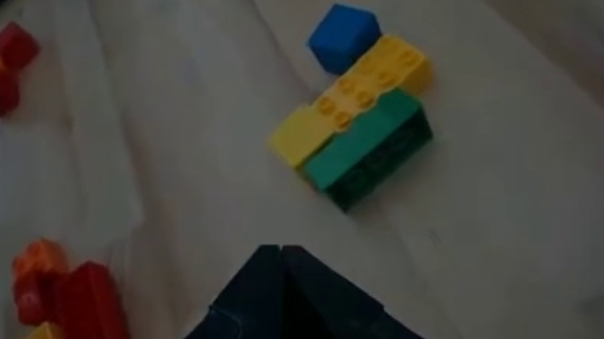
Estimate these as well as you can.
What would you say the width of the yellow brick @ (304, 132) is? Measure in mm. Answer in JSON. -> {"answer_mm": 31}
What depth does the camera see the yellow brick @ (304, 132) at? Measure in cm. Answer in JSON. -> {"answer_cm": 27.5}
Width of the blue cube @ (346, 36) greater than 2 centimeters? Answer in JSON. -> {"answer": true}
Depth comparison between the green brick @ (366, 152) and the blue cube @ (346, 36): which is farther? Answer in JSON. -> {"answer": "blue cube"}
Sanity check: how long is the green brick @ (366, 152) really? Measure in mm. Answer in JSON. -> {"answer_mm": 64}
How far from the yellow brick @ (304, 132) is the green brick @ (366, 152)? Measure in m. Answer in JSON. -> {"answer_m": 0.039}
